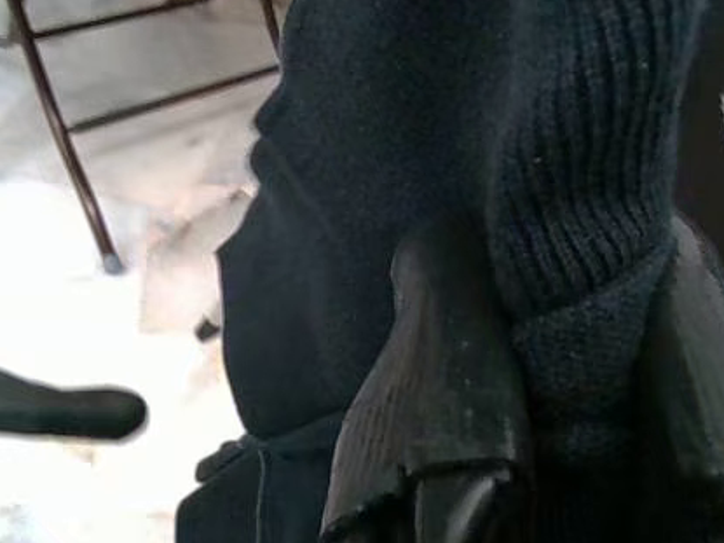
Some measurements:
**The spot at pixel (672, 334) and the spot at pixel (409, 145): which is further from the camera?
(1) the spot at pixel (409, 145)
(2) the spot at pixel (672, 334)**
1

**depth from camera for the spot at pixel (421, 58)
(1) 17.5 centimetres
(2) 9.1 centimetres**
2

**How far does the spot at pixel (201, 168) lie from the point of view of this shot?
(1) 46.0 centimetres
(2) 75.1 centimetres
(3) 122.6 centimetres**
3

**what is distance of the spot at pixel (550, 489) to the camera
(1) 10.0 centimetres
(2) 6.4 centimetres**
2

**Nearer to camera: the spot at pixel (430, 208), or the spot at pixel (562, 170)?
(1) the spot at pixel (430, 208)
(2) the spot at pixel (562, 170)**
2

